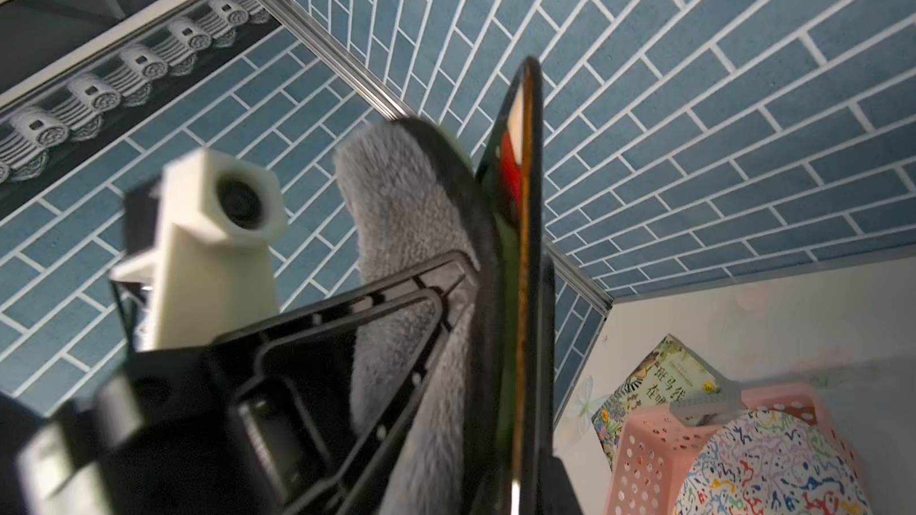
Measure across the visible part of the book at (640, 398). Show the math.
Actual size ≈ 19.6 cm
Opposite edges: (595, 431), (698, 359)
Size in pixels = √((698 − 595)² + (431 − 359)²) = 126 px
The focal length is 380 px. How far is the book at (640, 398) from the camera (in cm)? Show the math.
Depth = focal length × actual size / size in pixels = 380 × 19.6 / 126 = 59.1 cm
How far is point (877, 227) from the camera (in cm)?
44.3
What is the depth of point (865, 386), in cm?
36.9
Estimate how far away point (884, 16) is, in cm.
31.1
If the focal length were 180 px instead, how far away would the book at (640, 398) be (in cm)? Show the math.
Depth = focal length × actual size / size in pixels = 180 × 19.6 / 126 = 28.0 cm
